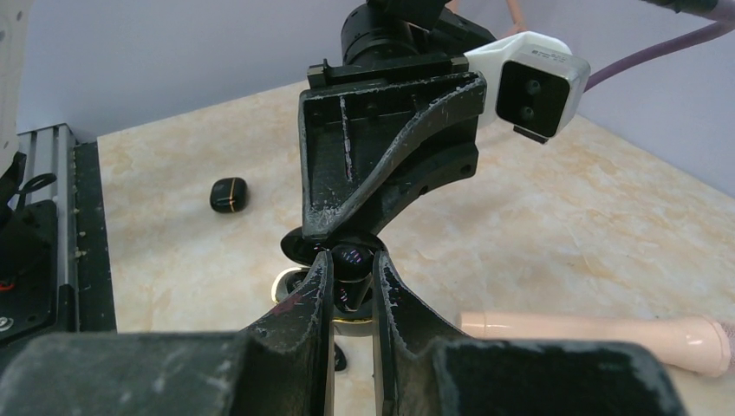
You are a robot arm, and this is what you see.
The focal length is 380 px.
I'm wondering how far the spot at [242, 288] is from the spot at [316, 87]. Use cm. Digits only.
25.9
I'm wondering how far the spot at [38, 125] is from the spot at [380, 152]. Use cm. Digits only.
68.3
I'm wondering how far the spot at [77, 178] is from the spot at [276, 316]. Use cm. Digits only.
61.8
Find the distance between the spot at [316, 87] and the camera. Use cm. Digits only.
20.5
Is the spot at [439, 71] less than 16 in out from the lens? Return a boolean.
True
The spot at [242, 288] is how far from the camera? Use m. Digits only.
0.390
